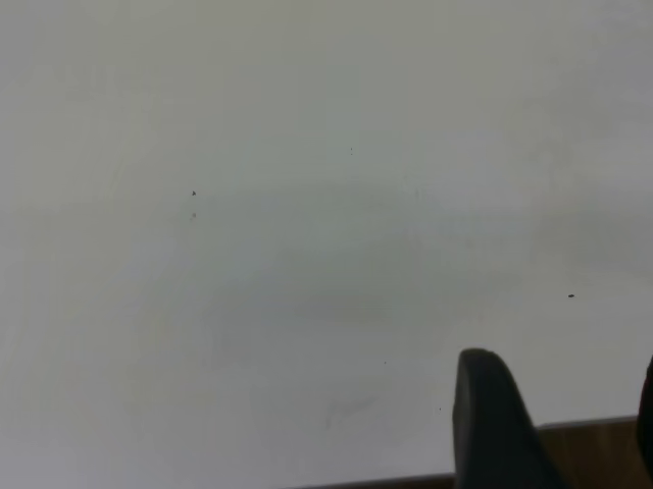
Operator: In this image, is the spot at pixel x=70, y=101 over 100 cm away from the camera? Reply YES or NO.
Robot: NO
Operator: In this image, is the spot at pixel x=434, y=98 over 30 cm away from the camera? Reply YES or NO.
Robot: YES
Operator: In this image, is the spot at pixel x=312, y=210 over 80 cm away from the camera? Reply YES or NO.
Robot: NO
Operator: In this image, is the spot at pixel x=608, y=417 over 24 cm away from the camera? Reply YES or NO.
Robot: YES
